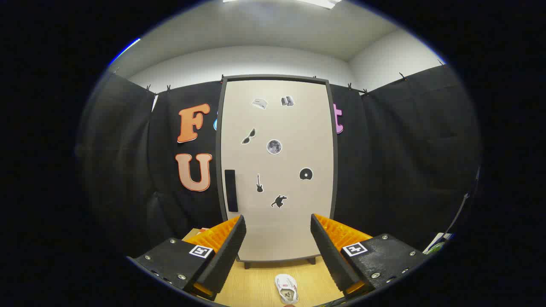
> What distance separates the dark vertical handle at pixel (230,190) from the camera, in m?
Approximately 0.350 meters.
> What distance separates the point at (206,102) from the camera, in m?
Approximately 0.851 meters.
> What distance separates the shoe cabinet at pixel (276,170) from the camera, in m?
Approximately 0.371 meters.
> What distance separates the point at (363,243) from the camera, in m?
Approximately 0.065 meters.
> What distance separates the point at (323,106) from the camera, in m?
Approximately 0.380 meters.
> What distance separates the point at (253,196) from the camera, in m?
Approximately 0.366 meters.
